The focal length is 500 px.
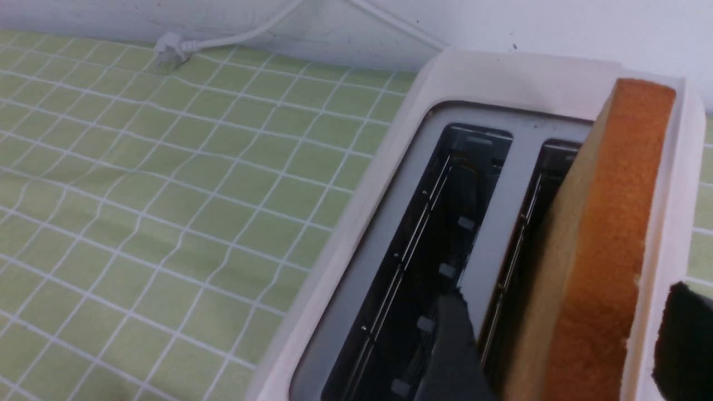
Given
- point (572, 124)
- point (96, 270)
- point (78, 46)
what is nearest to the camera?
point (572, 124)

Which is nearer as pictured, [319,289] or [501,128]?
[319,289]

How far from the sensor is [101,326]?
15.77 inches

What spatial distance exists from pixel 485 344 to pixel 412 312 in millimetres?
43

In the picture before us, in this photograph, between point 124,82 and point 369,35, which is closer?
point 369,35

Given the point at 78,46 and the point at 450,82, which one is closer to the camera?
the point at 450,82

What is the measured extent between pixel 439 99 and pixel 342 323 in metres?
0.118

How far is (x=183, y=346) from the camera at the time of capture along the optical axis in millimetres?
375

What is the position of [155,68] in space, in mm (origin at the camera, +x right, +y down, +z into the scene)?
(-252, -167, 603)

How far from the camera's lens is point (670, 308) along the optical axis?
10.4 cm

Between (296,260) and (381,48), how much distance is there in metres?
0.246

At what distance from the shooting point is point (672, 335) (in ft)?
0.339

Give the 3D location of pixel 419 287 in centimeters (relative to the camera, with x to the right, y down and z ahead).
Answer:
(2.2, 3.3, 21.5)

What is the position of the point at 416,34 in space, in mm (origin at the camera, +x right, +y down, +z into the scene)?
(47, -167, 485)

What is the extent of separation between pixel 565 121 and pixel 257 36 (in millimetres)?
431

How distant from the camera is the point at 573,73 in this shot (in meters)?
0.230

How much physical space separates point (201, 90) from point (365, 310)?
0.446 meters

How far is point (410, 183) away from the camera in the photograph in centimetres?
21.7

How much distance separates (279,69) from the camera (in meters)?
0.553

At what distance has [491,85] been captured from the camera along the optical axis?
23.8 centimetres

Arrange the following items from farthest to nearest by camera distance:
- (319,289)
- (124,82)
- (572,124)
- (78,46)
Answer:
(78,46) → (124,82) → (572,124) → (319,289)

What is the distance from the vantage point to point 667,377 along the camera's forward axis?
0.105 meters

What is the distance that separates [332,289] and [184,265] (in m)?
0.270
